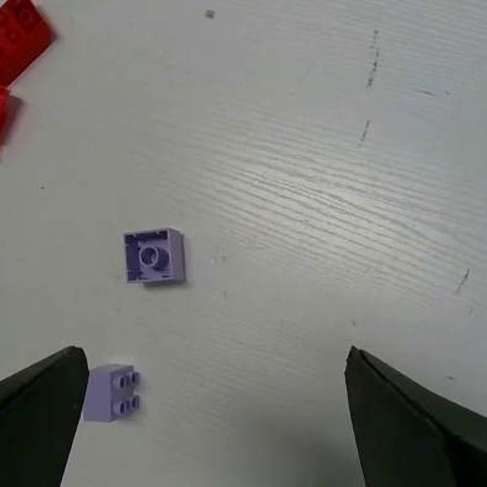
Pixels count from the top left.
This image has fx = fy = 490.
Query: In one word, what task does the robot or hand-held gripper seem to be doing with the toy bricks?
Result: grasping
Query: Fingertips to the purple brick at column 111, row 393, what's the distance, in cm? Answer in a sentence.
Result: The purple brick at column 111, row 393 is located 17.2 cm from the end effector's fingertips.
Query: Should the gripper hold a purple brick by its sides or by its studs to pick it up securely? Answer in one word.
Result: sides
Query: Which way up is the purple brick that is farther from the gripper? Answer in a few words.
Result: upside down, hollow side showing
